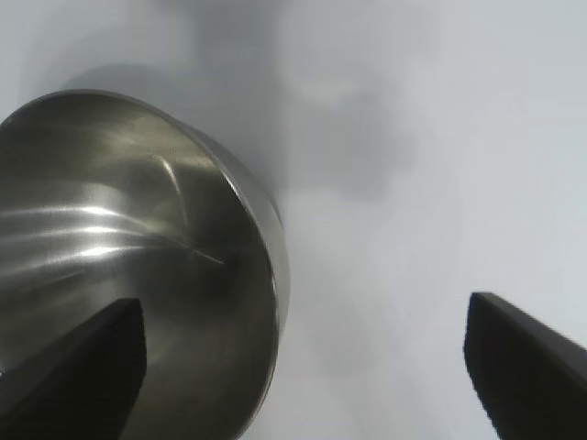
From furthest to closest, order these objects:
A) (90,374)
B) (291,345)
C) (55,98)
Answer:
(291,345) → (55,98) → (90,374)

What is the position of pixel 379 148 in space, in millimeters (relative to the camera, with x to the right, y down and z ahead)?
(50, -37, 284)

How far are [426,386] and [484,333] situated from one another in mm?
197

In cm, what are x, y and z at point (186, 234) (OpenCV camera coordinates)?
(-7.6, 1.7, 32.5)

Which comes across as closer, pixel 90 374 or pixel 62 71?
pixel 90 374

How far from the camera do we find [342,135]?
0.950 feet

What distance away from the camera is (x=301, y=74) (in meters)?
0.294

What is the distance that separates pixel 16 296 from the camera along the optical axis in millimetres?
300

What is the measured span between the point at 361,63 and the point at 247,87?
0.075 m

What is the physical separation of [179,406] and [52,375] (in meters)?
0.226

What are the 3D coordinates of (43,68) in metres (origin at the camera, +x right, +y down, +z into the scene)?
(-0.188, -0.105, 0.354)

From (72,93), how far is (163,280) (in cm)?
14.7

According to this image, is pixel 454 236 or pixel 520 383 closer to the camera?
pixel 520 383

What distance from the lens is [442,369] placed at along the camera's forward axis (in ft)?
0.932

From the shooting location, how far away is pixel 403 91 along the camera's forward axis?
27.6cm

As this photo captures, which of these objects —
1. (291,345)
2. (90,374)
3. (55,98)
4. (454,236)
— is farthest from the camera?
(291,345)

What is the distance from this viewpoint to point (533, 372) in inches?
3.62

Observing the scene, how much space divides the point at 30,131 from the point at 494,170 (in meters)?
0.259

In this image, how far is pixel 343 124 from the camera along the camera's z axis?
0.948 ft

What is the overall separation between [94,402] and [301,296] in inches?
8.55

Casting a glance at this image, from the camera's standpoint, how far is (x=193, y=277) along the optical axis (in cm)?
32.6

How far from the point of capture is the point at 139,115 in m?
0.273

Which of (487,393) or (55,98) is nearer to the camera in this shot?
(487,393)
